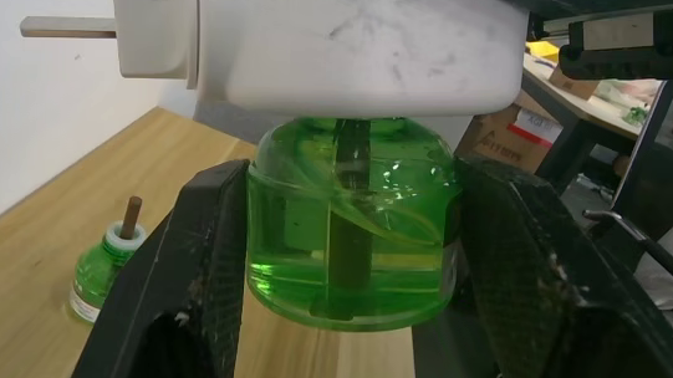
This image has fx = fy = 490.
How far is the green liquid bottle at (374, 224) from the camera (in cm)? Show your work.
Physical size ≈ 3.7 cm
Edge pixels: (249, 224), (455, 224)
Apparent size = 455 - 249 = 206 px
Depth = focal length · physical size / apparent size = 490 · 3.7 / 206 = 8.8 cm
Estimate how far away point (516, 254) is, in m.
0.072
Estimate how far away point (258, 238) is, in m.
0.090
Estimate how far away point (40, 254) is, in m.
0.296
